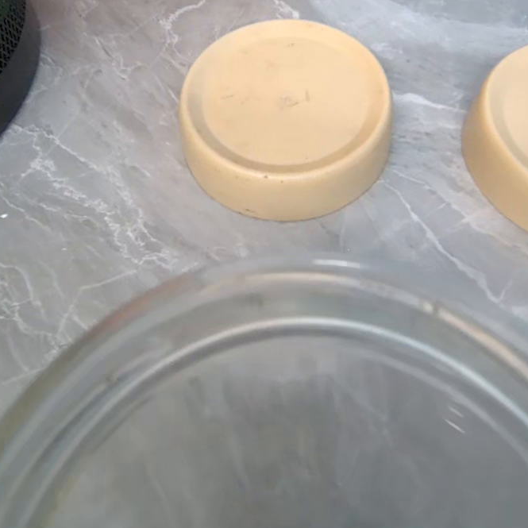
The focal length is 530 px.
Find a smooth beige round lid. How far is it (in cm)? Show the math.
Location: (286, 118)
Edges: (179, 120), (392, 120)
Apparent size = 392 - 179 = 213 px
Physical size: about 7.8 cm
Depth = focal length * physical size / apparent size = 530 * 7.8 / 213 = 19.4 cm
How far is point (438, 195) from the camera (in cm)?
20.2
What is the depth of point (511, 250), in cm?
18.8
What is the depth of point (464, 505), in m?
0.145
